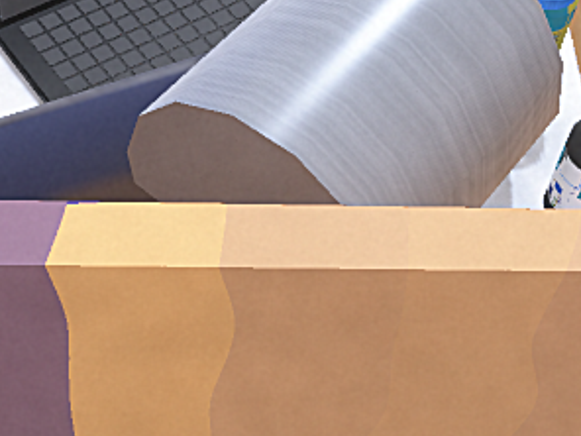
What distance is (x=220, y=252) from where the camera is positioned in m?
0.333

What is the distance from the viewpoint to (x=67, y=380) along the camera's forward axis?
374mm

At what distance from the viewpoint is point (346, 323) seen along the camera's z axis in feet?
1.166

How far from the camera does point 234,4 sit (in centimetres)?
119.8

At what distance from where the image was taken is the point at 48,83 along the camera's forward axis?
1124 mm

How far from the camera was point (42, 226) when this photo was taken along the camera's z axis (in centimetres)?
33.3

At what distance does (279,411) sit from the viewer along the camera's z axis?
0.396 meters

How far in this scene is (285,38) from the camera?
415mm

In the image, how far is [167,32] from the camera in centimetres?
117.0
